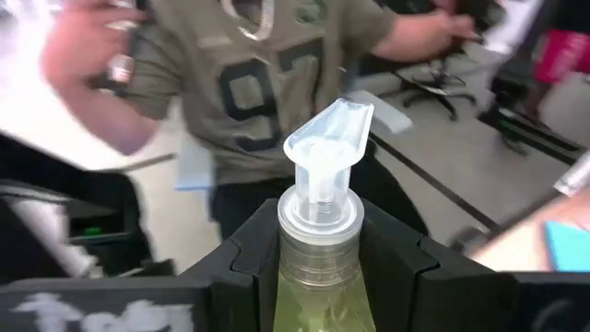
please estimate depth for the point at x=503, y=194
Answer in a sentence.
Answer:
The camera's distance to the point at x=503, y=194 comes out to 68.7 inches.
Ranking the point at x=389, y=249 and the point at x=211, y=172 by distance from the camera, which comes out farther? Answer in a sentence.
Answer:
Given the point at x=389, y=249 and the point at x=211, y=172, the farther one from the lens is the point at x=211, y=172.
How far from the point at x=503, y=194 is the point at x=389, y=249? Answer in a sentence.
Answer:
The point at x=389, y=249 and the point at x=503, y=194 sit about 81.6 inches from each other.
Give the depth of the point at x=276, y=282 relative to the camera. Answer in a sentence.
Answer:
Measured from the camera, the point at x=276, y=282 is 3.4 inches away.
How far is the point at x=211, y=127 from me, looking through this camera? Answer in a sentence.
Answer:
In camera coordinates, the point at x=211, y=127 has a depth of 28.6 inches.
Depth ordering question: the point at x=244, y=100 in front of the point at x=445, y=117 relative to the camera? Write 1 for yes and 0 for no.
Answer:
1
